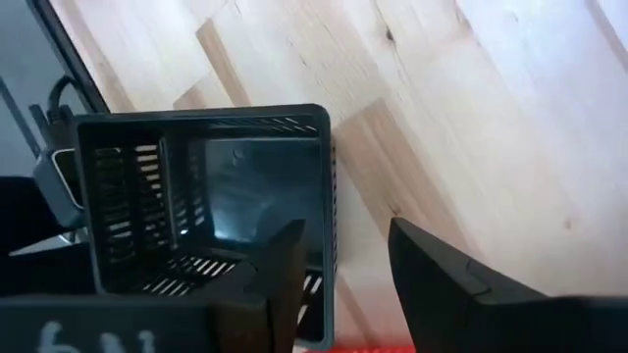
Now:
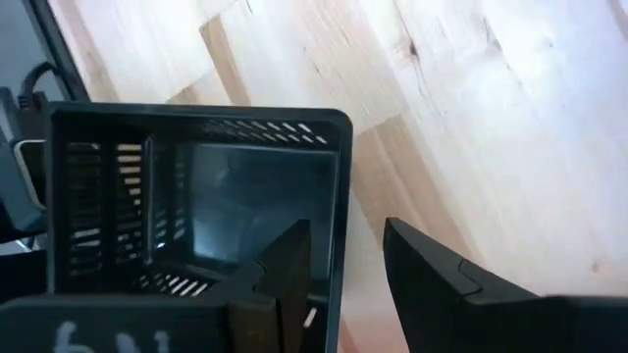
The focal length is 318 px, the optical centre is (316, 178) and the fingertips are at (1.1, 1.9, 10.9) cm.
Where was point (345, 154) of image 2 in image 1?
[326, 143]
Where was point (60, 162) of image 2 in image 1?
[89, 167]
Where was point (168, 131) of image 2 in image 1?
[178, 131]
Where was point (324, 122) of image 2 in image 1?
[305, 115]
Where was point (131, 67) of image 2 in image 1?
[139, 73]
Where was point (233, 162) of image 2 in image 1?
[238, 153]
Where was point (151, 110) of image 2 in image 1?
[160, 116]
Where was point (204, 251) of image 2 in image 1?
[223, 234]
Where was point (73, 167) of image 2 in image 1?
[101, 170]
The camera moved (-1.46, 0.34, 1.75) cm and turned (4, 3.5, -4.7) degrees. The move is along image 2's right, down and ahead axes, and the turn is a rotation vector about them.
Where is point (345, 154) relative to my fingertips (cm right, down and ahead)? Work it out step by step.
Match in image 1: (326, 143)
Lens distortion: small
Corrected for the turn = (326, 143) rotated by (-4, -3.5, 4.7) degrees = (308, 165)
Disparity in x = 308 - 345 = -37 px
Pixels from centre = 308 - 316 = -8 px
Depth = (focal length × move right - pixels from centre × move ahead) / disparity = (318 × (-1.46) - (-8) × 1.75) / (-37) = (-464.28 - (-14)) / (-37) = -450.28 / (-37) = 12.2 cm
Right of the camera = (x - centre x) × depth / focal length = (345 - 316) × 12.2 / 318 = 1.1 cm
Down from the camera = (y - centre y) × depth / focal length = (154 - 178) × 12.2 / 318 = -0.9 cm
From the fingertips = (right, down, depth) - fingertips = (1.1, -0.9, 12.2) - (1.1, 1.9, 10.9) = (0.0, -2.8, 1.3) cm
If I closed now, would that point be between the fingertips? no
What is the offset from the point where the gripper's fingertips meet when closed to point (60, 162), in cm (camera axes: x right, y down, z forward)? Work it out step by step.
Match in image 1: (89, 167)
Lens distortion: small
Corrected for the turn = (89, 167) rotated by (-4, -3.5, 4.7) degrees = (60, 169)
Disparity in y = 169 - 162 = 7 px, too small to triangulate
Depth by eye ≈ 15.8 cm
Right of the camera ≈ -12.9 cm
Down from the camera ≈ -0.8 cm
From the fingertips = (right, down, depth) - fingertips = (-12.9, -0.8, 15.8) - (1.1, 1.9, 10.9) = (-14.0, -2.7, 4.9) cm
If I closed now, would that point be between the fingertips? no
